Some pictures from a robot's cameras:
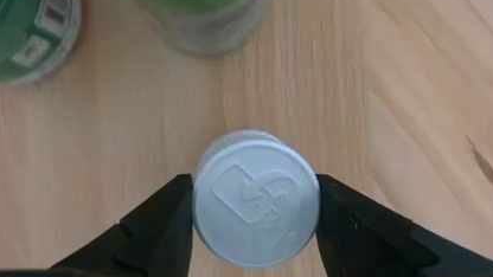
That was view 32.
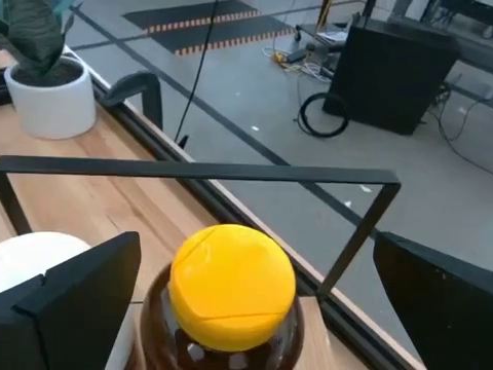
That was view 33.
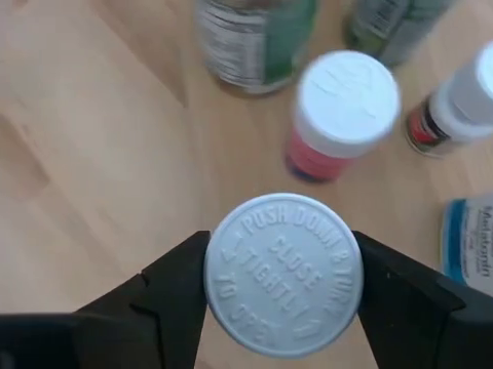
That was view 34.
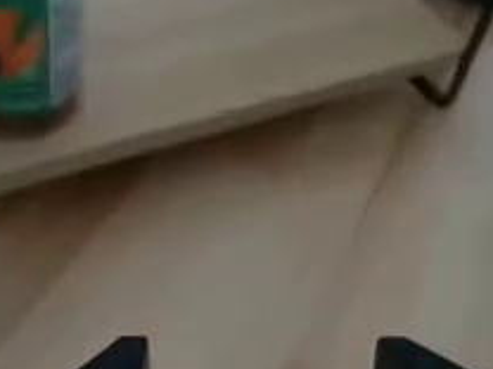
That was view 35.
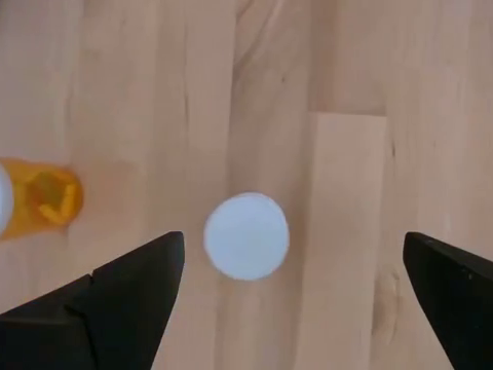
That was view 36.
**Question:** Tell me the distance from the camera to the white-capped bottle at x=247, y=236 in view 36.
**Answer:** 12.8cm

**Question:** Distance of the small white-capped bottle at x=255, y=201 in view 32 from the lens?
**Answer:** 9.7cm

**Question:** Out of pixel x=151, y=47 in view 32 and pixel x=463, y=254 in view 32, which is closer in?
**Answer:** Pixel x=463, y=254 in view 32

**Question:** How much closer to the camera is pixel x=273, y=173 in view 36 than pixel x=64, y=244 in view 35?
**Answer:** 16.9cm

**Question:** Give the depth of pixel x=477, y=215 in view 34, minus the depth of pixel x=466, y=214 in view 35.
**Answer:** -26.2cm

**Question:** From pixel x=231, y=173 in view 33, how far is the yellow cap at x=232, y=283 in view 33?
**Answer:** 6.0cm

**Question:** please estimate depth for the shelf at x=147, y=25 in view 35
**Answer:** 42.4cm

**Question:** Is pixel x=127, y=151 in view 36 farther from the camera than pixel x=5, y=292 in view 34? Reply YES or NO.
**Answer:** NO

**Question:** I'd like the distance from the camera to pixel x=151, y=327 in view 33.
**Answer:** 13.0cm

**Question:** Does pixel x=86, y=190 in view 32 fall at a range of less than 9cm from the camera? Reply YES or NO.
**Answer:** NO

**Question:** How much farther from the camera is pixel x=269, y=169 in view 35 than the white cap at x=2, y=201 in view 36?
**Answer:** 28.2cm

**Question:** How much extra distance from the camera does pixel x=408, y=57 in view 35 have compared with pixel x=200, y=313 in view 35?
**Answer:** 9.0cm

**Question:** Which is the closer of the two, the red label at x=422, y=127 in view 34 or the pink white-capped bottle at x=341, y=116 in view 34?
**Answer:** The pink white-capped bottle

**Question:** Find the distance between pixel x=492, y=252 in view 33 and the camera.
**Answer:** 155.6cm

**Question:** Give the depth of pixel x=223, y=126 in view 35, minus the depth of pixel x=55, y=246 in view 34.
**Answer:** 14.8cm

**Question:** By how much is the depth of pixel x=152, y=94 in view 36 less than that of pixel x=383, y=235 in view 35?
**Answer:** 20.1cm

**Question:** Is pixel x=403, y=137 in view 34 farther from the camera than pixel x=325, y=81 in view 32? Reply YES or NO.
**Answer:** YES

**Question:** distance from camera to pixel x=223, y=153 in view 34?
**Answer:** 20.2cm

